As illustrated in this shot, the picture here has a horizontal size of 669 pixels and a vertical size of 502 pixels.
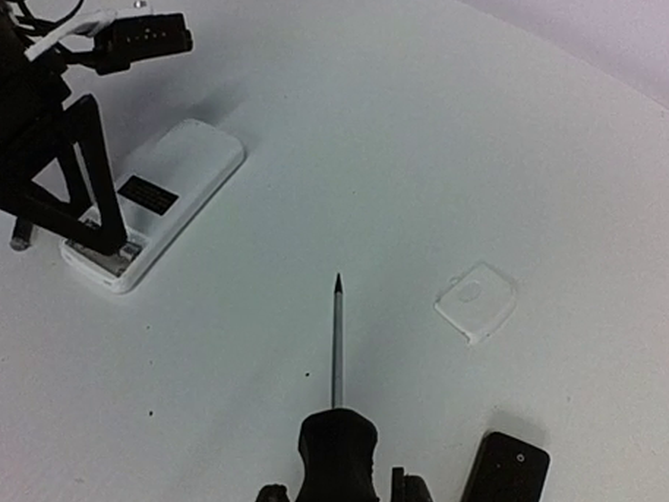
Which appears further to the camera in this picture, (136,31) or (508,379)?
(508,379)

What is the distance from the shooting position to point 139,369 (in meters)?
0.24

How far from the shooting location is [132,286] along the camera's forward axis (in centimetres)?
27.2

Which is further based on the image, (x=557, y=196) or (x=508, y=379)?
(x=557, y=196)

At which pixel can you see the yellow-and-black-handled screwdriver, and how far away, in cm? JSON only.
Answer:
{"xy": [335, 463], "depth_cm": 9.3}

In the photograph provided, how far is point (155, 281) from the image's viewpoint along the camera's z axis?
0.28 meters

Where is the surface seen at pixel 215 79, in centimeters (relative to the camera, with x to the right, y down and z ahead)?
(-9.7, -14.0, 38.8)

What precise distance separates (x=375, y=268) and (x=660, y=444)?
0.21m

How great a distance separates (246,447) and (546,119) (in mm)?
371

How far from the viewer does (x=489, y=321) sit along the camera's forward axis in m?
0.29

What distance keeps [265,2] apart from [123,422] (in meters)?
0.42

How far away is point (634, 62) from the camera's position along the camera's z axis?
507 millimetres

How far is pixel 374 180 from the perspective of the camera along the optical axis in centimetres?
34.3

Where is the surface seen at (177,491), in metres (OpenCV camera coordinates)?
(-0.074, 0.114, 0.213)

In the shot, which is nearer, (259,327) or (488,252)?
(259,327)

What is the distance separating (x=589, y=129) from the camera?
422 mm

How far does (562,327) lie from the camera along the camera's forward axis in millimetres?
293

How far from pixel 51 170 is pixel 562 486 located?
0.38 metres
